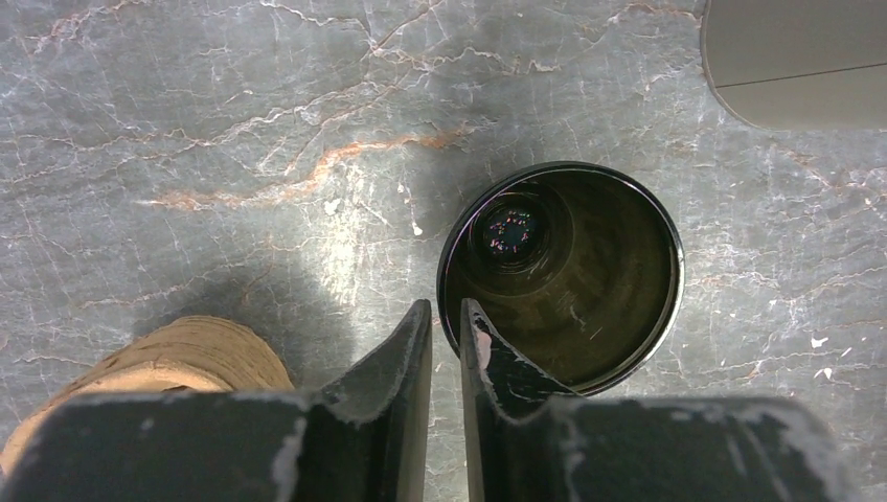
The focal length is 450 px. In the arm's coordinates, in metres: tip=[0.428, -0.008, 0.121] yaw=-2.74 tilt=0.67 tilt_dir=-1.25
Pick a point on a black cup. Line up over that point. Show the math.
Black cup: at (565, 253)
Spot straight below the gripper: (434, 245)
Offset right in the image: about 0.057 m
Offset up in the image: about 0.005 m
Image right, in the arm's axes = (cos(yaw), sin(yaw)) = (cos(-2.74), sin(-2.74)) = (-0.920, -0.391)
Image up, in the arm's axes = (-sin(yaw), cos(yaw)) = (0.391, -0.920)
Move = offset right * image right + offset up * image up = 0.057 * (-0.920, -0.391) + 0.005 * (0.391, -0.920) = (-0.050, -0.027) m
New position = tip + move = (0.428, -0.008) + (-0.050, -0.027) = (0.378, -0.035) m
Distance to move = sqrt((-0.050)^2 + (-0.027)^2) = 0.057 m
Already lined up (within 0.02 m)? 0.057 >= 0.02, so no
